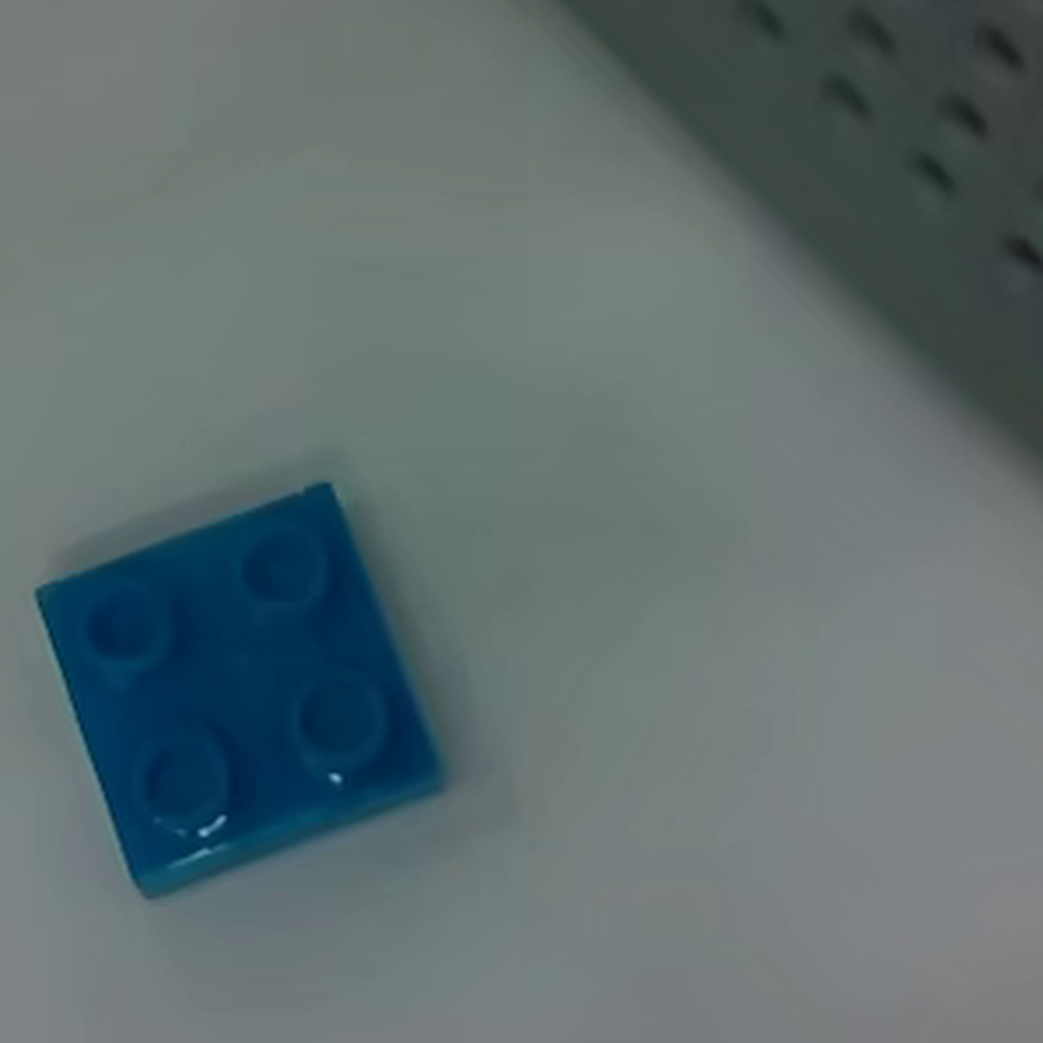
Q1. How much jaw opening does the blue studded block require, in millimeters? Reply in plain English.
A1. Around 32 millimeters, I'd say.

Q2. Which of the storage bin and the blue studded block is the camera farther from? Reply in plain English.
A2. The blue studded block is the farther one.

